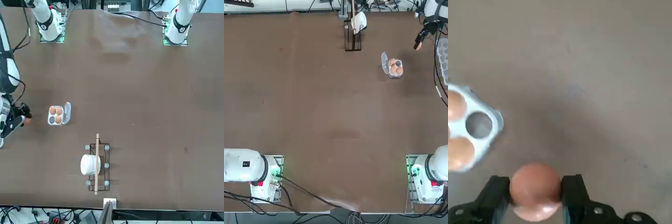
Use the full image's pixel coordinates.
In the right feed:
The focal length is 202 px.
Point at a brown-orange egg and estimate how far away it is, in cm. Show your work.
Location: (535, 191)
Endpoints: (535, 163), (535, 221)
Apparent span = 221 - 163 = 58 px
Physical span ≈ 3.7 cm
Depth = focal length · physical span / apparent span = 202 · 3.7 / 58 = 12.9 cm
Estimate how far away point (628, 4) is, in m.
0.263
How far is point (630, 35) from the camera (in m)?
0.269
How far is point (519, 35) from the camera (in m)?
0.283
